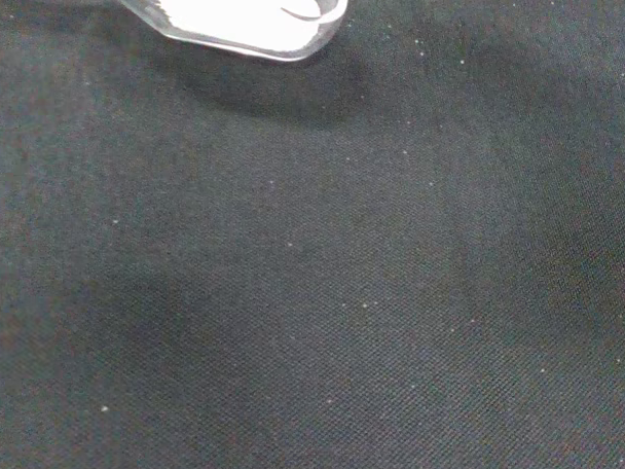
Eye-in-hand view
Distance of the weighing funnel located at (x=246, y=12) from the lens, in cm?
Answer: 17.4 cm
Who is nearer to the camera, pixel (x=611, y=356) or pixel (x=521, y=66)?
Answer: Pixel (x=611, y=356)
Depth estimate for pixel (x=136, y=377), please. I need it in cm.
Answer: 12.7 cm
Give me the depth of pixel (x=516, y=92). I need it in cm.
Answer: 18.6 cm
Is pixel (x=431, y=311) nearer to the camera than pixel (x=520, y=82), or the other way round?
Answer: Pixel (x=431, y=311)
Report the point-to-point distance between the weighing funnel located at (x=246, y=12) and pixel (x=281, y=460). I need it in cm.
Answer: 11.8 cm
